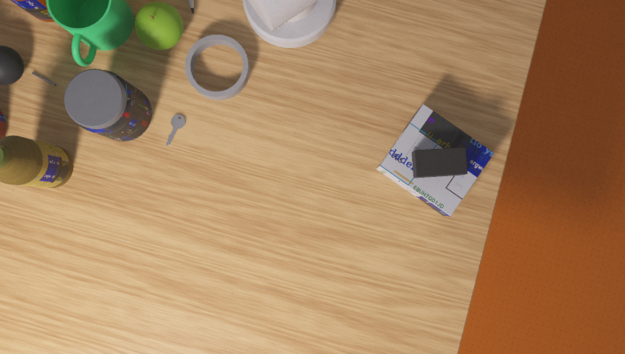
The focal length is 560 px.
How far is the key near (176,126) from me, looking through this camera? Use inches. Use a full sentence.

In camera coordinates, the key near (176,126) has a depth of 32.2 inches.

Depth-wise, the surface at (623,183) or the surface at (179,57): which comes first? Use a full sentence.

The nearer to the camera, of the surface at (623,183) and the surface at (179,57), is the surface at (179,57).

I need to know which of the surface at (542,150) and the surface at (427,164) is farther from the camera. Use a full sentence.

Of the surface at (542,150) and the surface at (427,164), the more remote from the camera is the surface at (542,150).

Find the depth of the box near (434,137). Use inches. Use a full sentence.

The box near (434,137) has a depth from the camera of 30.3 inches.

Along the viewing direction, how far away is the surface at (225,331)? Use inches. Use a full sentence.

The z-distance from the camera to the surface at (225,331) is 31.6 inches.

